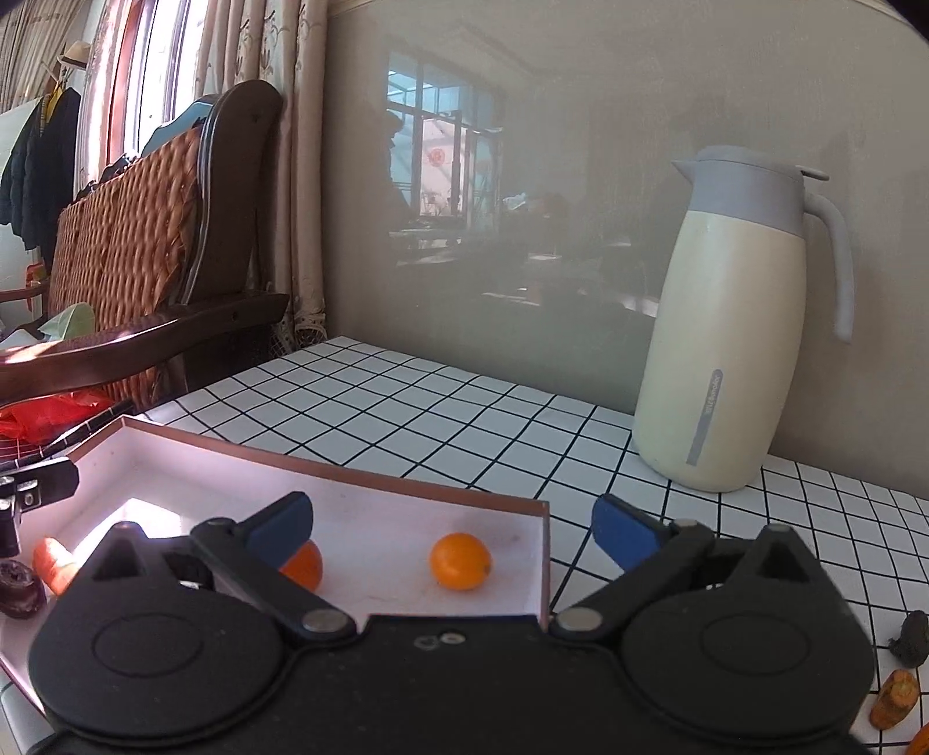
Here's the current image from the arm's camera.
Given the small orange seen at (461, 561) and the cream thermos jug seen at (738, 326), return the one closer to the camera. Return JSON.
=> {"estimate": "small orange"}
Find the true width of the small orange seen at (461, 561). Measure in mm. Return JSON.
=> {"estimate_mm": 34}
